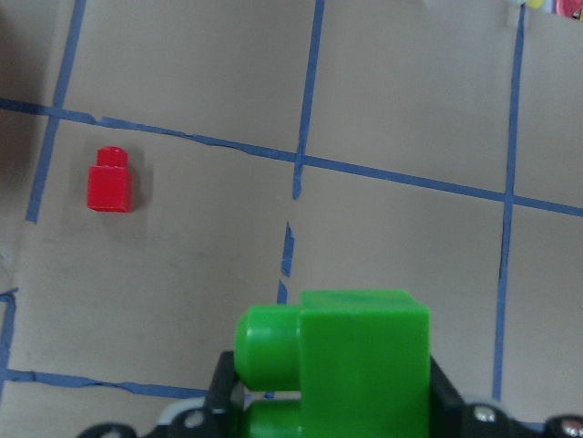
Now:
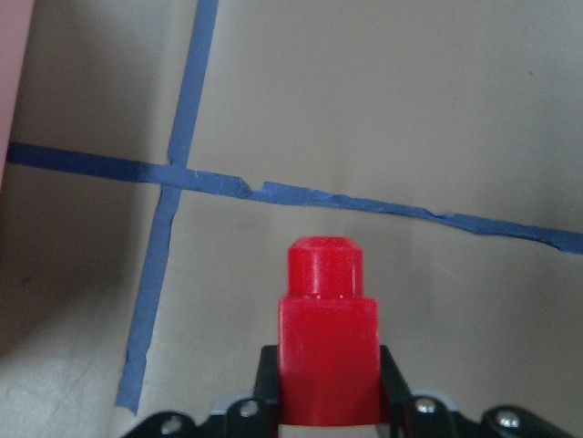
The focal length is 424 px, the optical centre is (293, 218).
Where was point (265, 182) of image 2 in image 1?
[105, 118]
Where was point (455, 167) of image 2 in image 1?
[201, 114]
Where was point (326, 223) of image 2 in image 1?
[135, 138]
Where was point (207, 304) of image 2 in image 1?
[73, 174]
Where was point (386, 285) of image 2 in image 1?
[164, 168]
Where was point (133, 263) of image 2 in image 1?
[35, 154]
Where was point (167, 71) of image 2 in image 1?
[54, 60]
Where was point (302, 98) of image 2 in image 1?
[125, 77]
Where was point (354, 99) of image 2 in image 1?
[152, 79]
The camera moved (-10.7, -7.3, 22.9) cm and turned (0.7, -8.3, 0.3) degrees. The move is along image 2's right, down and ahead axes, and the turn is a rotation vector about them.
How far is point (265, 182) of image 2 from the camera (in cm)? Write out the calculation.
Same point in image 1: (105, 118)
Lens distortion: small
Corrected for the turn = (105, 118) rotated by (-0.7, 8.3, -0.3) degrees = (174, 129)
Parallax in x = 174 − 265 = -91 px
Pixels from centre = 174 − 293 = -119 px
Depth = (focal length × move right − pixels from centre × move ahead) ÷ parallax = (424 × (-10.7) − (-119) × 22.9) ÷ (-91) = (-4536.8 − (-2725.1)) ÷ (-91) = -1811.7 ÷ (-91) = 19.9 cm
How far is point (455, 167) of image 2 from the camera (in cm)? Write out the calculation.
Same point in image 1: (201, 114)
Lens distortion: small
Corrected for the turn = (201, 114) rotated by (-0.7, 8.3, -0.3) degrees = (263, 122)
Parallax in x = 263 − 455 = -192 px
Pixels from centre = 263 − 293 = -30 px
Depth = (focal length × move right − pixels from centre × move ahead) ÷ parallax = (424 × (-10.7) − (-30) × 22.9) ÷ (-192) = (-4536.8 − (-687)) ÷ (-192) = -3849.8 ÷ (-192) = 20.1 cm
